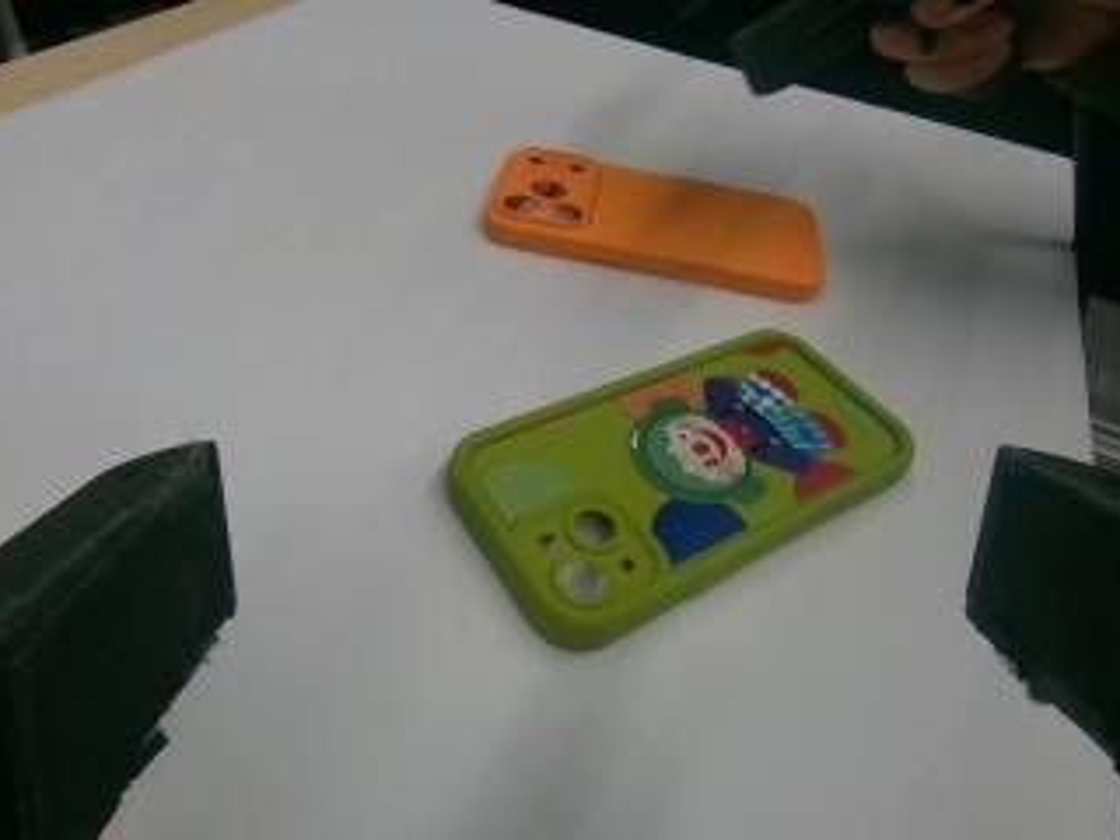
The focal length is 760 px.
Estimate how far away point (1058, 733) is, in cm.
20.5
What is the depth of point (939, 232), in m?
0.391
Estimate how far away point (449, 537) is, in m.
0.226
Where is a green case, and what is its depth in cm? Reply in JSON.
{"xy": [684, 481], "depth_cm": 23.7}
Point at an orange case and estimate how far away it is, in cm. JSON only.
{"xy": [656, 218], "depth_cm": 34.6}
